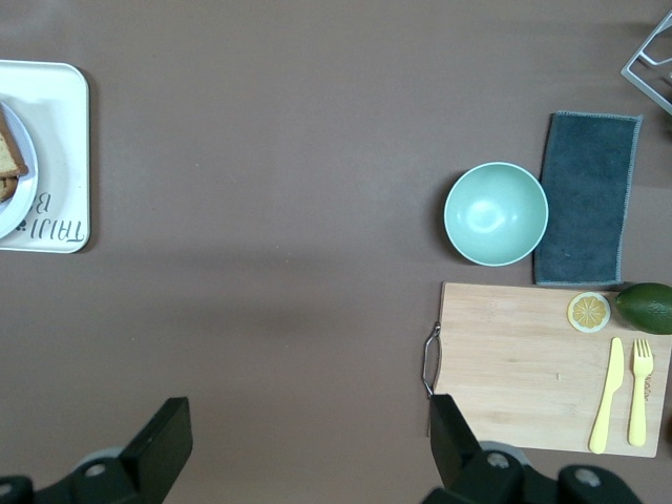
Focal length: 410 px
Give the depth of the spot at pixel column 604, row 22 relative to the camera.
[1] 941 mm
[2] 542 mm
[2] 542 mm
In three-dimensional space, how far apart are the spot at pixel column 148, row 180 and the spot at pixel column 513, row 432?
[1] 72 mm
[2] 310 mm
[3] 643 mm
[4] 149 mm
[3] 643 mm
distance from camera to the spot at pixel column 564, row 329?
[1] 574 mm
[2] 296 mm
[1] 574 mm
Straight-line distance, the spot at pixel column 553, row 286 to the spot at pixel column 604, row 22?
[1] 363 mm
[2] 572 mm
[1] 363 mm
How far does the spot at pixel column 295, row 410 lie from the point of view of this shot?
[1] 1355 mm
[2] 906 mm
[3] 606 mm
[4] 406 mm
[3] 606 mm
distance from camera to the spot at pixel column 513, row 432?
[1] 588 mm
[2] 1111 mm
[1] 588 mm
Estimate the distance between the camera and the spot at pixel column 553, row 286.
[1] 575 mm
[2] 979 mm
[1] 575 mm
